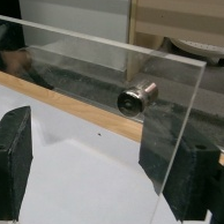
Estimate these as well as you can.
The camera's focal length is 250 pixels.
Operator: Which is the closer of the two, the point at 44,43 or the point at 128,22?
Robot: point at 44,43
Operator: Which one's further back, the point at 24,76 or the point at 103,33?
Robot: point at 103,33
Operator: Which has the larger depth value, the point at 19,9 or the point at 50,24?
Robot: point at 50,24
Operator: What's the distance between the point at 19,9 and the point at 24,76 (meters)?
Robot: 1.41
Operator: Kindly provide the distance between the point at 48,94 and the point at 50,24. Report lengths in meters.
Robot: 1.60
